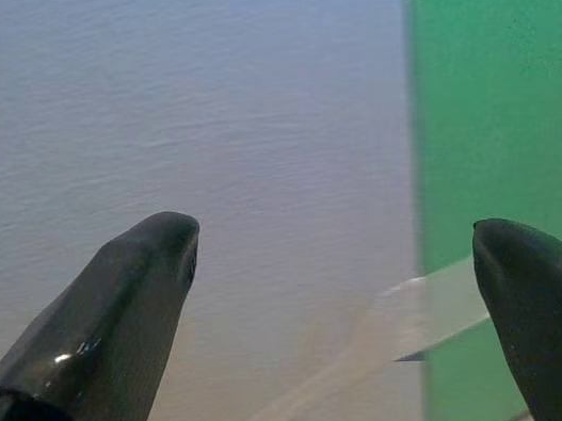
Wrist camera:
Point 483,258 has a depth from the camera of 3.3 inches.
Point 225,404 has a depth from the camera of 8.2 inches.
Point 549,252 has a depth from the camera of 2.7 inches.
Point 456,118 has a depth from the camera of 7.9 inches.
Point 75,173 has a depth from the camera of 6.0 inches.
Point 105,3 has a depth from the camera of 5.5 inches.
